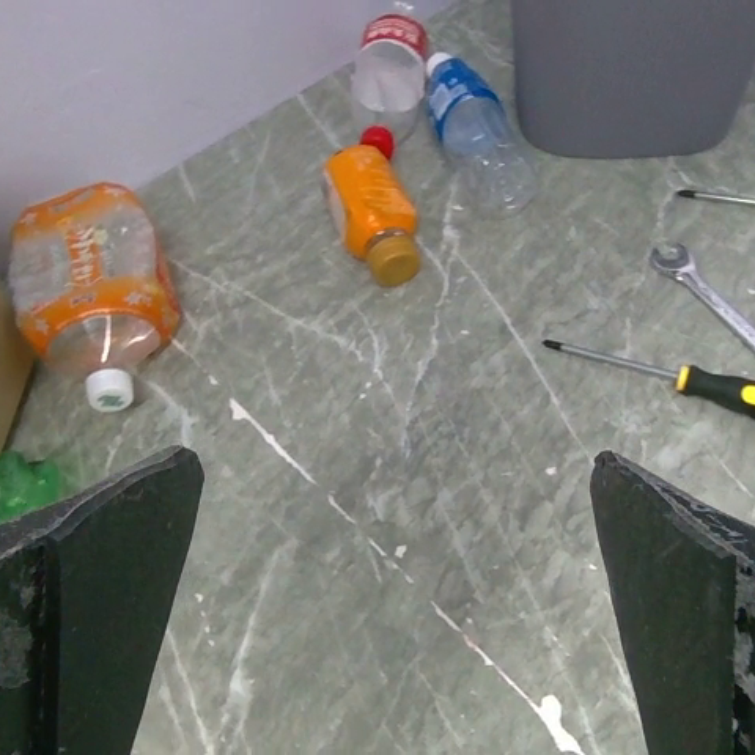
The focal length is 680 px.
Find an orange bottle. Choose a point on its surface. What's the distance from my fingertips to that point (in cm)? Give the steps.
Where the fingertips would meet: pixel (393, 461), depth ≈ 14.9 cm
Orange bottle: pixel (370, 203), depth ≈ 53.7 cm
Forward = object depth − fingertip depth = 53.7 − 14.9 = 38.8 cm
Right of the fingertips ≈ -3.4 cm
Down from the fingertips ≈ -15.8 cm
Total distance = √(forward² + right² + down²) = √(38.8² + (-3.4)² + (-15.8)²) = 42.0 cm
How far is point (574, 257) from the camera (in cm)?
55.6
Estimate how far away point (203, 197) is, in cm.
63.8
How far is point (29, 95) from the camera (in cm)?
54.9
